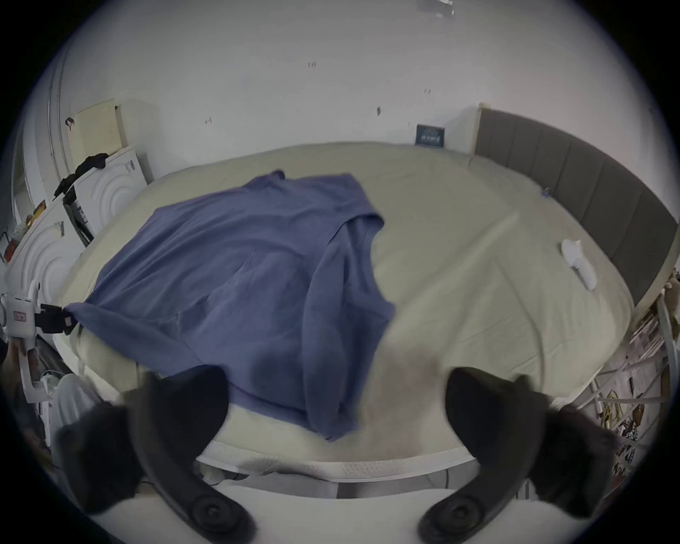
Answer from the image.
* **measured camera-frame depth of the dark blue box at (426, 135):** 36.0 in.
